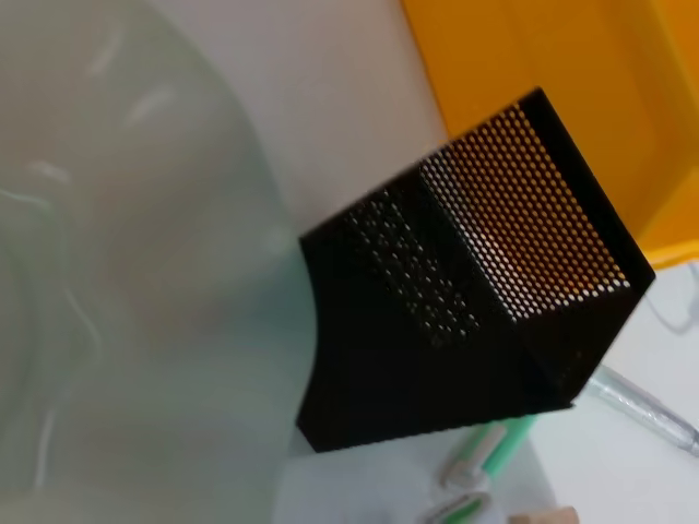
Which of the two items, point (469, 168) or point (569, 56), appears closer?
point (469, 168)

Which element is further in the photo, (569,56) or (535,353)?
(569,56)

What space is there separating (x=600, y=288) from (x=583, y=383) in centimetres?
5.9

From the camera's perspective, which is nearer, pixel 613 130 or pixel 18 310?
pixel 18 310

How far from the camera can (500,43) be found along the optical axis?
30.9 cm

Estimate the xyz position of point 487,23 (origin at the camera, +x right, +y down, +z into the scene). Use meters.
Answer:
(0.068, -0.113, 0.313)

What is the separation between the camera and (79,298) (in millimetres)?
209

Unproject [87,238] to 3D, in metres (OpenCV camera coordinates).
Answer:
(-0.082, -0.008, 0.216)

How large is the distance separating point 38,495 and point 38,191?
9.2 centimetres

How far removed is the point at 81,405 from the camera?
200 mm

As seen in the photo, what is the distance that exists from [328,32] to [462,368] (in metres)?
0.207

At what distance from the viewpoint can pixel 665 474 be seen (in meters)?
0.359

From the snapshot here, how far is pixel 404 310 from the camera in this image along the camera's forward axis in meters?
0.180

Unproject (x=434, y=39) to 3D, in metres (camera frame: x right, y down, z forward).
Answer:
(0.048, -0.117, 0.346)

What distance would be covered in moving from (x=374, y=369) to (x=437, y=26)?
21.3 cm

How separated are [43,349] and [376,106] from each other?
0.194 meters

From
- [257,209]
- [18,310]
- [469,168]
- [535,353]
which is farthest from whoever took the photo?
[257,209]

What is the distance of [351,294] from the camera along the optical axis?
0.190m

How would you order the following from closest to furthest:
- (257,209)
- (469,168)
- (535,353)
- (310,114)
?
(535,353) → (469,168) → (257,209) → (310,114)

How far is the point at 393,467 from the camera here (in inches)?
10.18

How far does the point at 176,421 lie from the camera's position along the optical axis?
0.213m

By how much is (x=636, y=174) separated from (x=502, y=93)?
7.7cm

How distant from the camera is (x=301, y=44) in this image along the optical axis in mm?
310
